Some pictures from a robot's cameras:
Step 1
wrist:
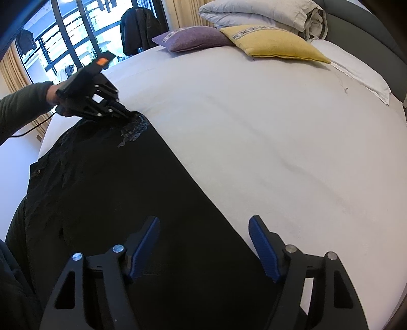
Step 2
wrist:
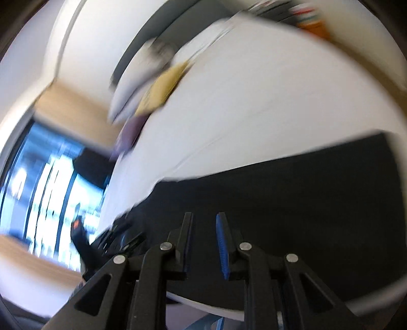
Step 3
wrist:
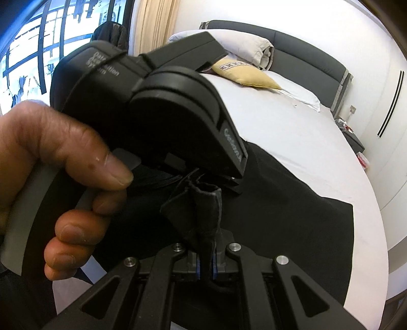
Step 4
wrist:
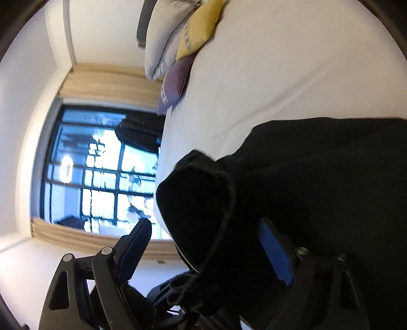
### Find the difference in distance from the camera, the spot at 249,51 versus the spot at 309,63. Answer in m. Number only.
0.124

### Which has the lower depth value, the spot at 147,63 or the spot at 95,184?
spot at 147,63

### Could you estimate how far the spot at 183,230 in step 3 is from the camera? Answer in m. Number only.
0.079

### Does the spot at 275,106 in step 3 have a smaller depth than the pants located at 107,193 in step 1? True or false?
False.

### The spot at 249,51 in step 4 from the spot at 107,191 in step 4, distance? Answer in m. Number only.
2.571

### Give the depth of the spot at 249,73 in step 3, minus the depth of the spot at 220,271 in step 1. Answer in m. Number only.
0.658

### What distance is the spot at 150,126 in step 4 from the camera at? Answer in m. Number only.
1.872

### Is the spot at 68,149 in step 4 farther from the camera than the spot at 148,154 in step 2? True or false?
True.

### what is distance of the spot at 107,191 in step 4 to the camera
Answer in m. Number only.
2.173

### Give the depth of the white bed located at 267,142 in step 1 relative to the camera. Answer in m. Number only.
0.226

